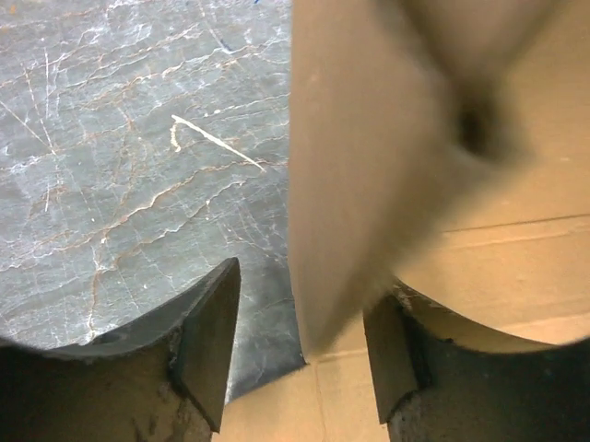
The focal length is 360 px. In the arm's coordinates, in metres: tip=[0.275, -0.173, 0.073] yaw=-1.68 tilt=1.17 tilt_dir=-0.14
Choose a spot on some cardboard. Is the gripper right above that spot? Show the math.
Cardboard: pixel (517, 260)
Where the gripper would land: (289, 283)
Error right in the picture ≈ 0.135 m
Error up in the picture ≈ 0.012 m
Picture right, in the arm's axes = (cos(yaw), sin(yaw)) = (cos(-1.68), sin(-1.68)) = (-0.109, -0.994)
Picture up, in the arm's axes = (-sin(yaw), cos(yaw)) = (0.994, -0.109)
Move = error right · picture right + error up · picture up = 0.135 · (-0.109, -0.994) + 0.012 · (0.994, -0.109) = (-0.003, -0.135) m
New position = tip + move = (0.275, -0.173) + (-0.003, -0.135) = (0.272, -0.308) m
Distance to move = √((-0.003)² + (-0.135)²) = 0.135 m
Lined up (within 0.02 m)? 0.135 ≥ 0.02, so no
